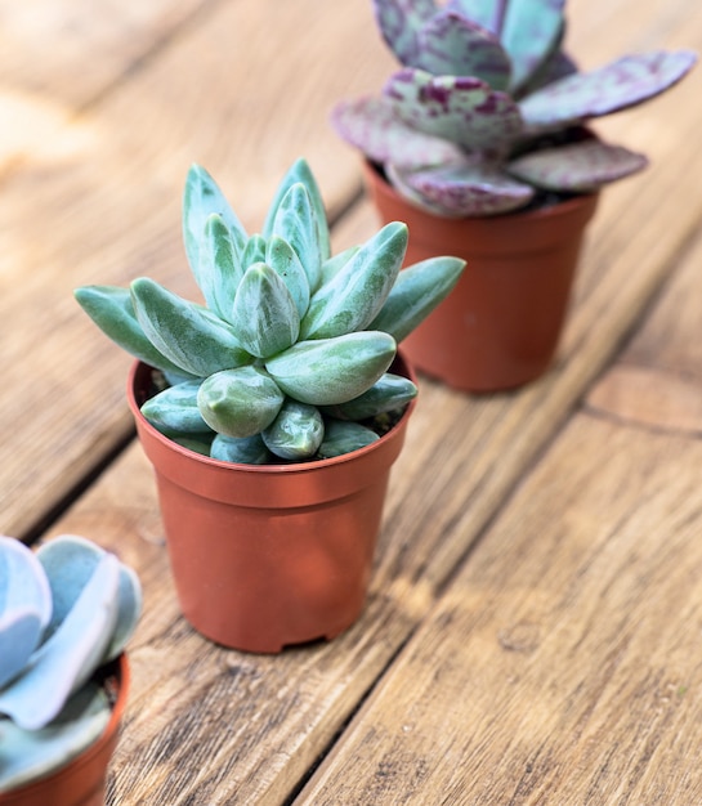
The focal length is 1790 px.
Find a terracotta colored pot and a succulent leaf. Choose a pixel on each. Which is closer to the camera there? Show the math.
Terracotta colored pot: pixel (269, 536), depth ≈ 35.2 cm
Succulent leaf: pixel (604, 89), depth ≈ 40.5 cm
Comparison: 35.2 < 40.5
Answer: terracotta colored pot
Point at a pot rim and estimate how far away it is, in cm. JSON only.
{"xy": [265, 468], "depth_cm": 33.8}
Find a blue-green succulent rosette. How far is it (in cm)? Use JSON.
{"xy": [273, 330], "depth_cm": 33.2}
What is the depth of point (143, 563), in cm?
39.4
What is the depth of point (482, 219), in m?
0.417
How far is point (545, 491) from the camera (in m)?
0.417
